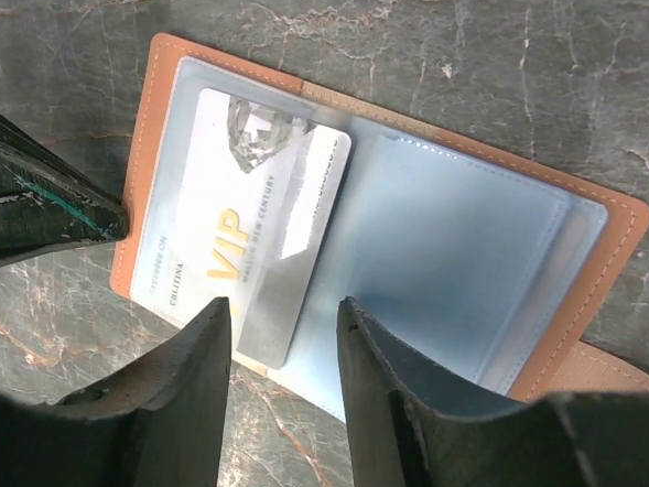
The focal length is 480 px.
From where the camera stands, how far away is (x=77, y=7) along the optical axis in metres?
0.177

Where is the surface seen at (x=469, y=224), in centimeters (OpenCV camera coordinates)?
(4.2, -0.6, 14.4)

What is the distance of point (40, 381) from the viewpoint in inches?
9.17

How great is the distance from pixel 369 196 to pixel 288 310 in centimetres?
4.8

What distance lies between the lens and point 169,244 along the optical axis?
0.566ft

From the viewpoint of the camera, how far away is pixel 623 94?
0.125 metres

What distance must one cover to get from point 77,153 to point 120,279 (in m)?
0.056

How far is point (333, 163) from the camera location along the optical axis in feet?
0.482

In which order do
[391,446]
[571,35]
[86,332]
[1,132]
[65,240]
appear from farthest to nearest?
[86,332], [65,240], [1,132], [571,35], [391,446]

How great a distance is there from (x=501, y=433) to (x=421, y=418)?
19 millimetres

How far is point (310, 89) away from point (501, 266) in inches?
3.13

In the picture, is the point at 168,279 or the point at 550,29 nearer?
the point at 550,29

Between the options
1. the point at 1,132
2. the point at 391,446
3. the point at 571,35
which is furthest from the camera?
the point at 1,132

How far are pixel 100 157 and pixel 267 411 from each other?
122mm

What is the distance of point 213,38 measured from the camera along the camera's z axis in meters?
0.160

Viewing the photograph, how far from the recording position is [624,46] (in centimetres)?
12.3

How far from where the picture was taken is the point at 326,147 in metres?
0.146

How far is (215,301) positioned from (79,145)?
0.103m

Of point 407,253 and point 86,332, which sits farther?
point 86,332

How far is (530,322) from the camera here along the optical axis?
5.65 inches

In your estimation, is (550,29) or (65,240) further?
(65,240)

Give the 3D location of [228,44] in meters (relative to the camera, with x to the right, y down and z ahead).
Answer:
(-0.032, -0.067, 0.159)

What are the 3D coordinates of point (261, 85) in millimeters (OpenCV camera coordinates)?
(-21, -52, 157)
